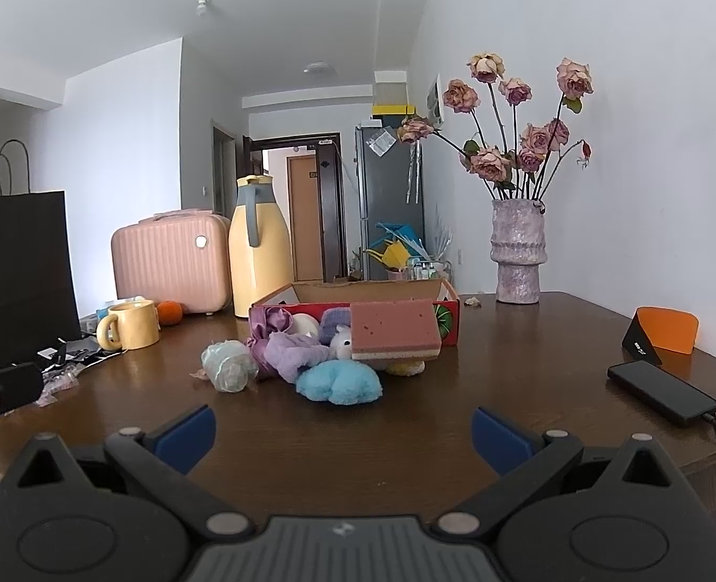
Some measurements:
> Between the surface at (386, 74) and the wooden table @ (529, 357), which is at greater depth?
The surface at (386, 74).
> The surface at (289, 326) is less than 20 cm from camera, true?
No.
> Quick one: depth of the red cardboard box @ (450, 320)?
Approximately 59.2 cm.
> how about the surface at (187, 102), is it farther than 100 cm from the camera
Yes.
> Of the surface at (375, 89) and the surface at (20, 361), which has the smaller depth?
The surface at (20, 361).
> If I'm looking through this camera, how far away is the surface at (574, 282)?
Approximately 95.8 cm.
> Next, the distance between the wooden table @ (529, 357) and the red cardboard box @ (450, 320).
Approximately 13.5 cm.
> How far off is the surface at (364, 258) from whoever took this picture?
Approximately 357.6 cm.
